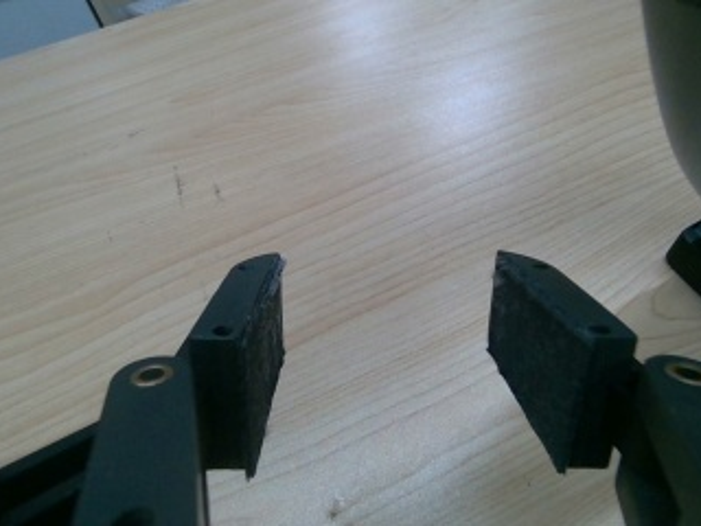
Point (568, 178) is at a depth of 0.240 m.
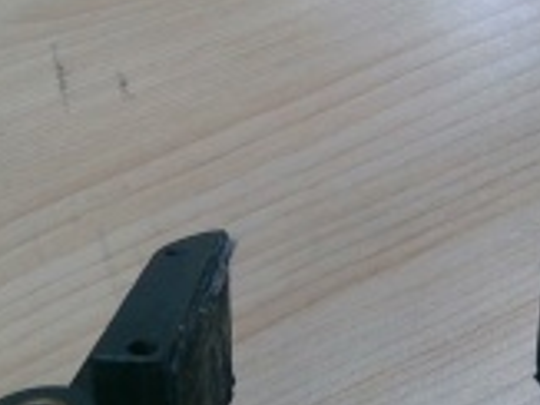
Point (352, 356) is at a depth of 0.173 m.
